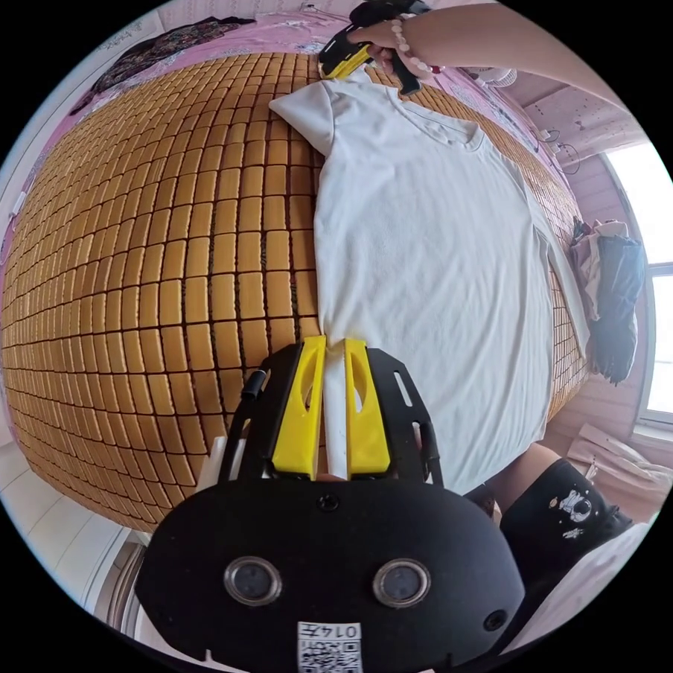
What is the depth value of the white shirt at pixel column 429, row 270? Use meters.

Its depth is about 0.237 m.

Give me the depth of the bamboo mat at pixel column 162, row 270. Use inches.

6.4 in or so.

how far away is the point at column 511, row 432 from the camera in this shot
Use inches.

The camera is 11.6 in from the point at column 511, row 432.

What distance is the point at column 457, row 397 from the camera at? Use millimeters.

It's about 250 mm away.

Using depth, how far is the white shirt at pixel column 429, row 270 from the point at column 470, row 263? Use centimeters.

Approximately 8.6 cm.

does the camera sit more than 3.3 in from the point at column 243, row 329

yes

